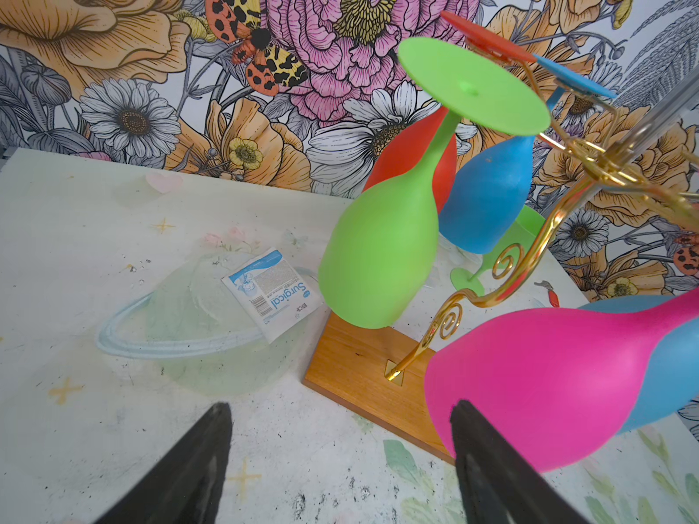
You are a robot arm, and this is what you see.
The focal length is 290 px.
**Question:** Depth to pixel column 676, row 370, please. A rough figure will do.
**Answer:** approximately 186 mm

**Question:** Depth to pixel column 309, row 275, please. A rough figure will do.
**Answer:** approximately 468 mm

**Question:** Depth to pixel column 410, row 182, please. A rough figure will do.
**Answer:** approximately 178 mm

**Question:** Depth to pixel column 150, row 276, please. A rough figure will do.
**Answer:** approximately 376 mm

